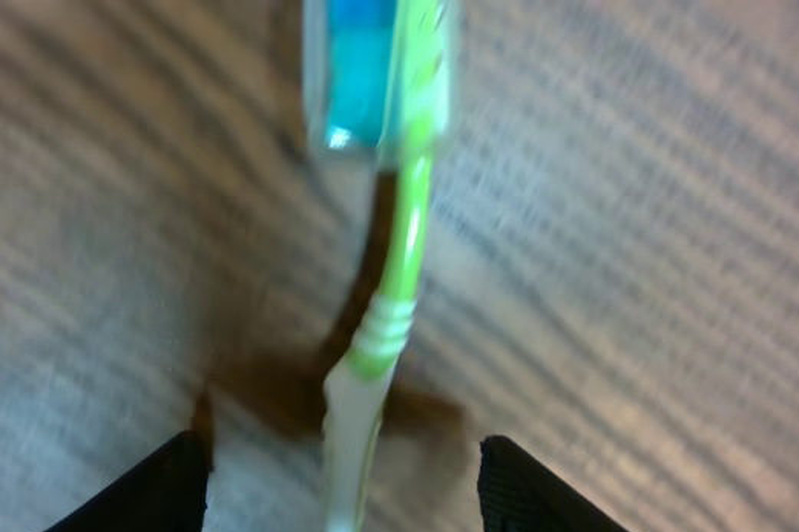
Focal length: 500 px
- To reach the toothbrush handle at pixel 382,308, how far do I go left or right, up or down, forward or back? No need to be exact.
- Right: 0 inches, up: 1 inch, forward: 0 inches.
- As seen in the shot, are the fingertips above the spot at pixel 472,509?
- Yes.
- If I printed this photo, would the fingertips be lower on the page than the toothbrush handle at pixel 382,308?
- Yes.
